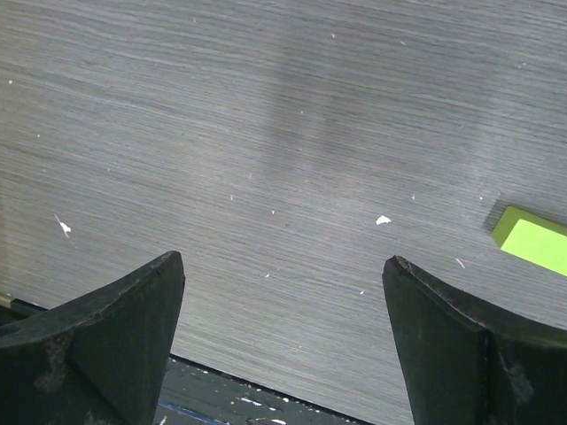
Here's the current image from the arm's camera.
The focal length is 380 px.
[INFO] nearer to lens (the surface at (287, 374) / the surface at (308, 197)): the surface at (308, 197)
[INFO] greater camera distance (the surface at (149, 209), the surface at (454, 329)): the surface at (149, 209)
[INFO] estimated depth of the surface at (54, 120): 314 mm
